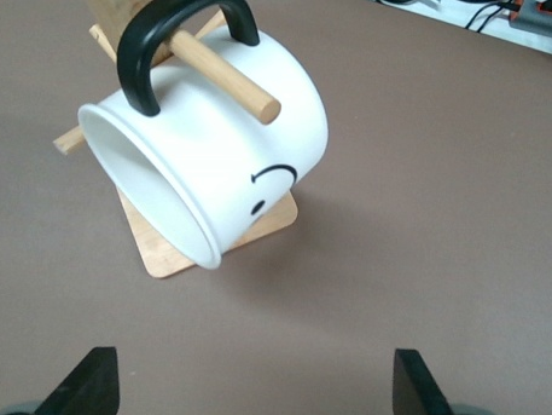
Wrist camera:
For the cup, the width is 9.9 centimeters.
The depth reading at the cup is 18.9 centimeters.
